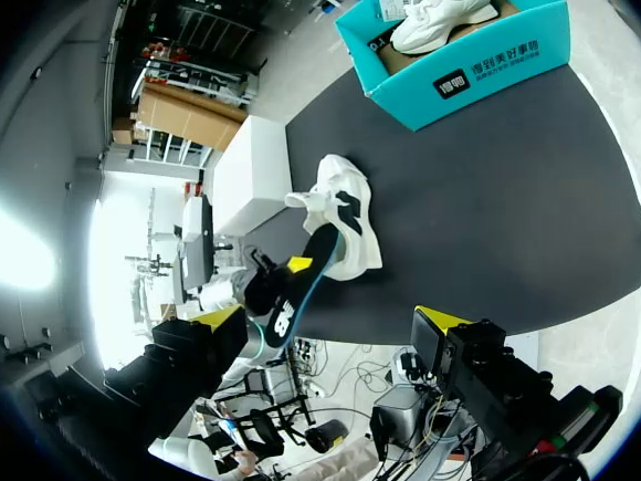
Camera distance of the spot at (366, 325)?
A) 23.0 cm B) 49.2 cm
B) 49.2 cm
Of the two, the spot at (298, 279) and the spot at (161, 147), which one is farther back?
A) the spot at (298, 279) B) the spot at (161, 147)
B) the spot at (161, 147)
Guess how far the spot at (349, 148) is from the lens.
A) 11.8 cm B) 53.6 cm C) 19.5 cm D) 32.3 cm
B) 53.6 cm
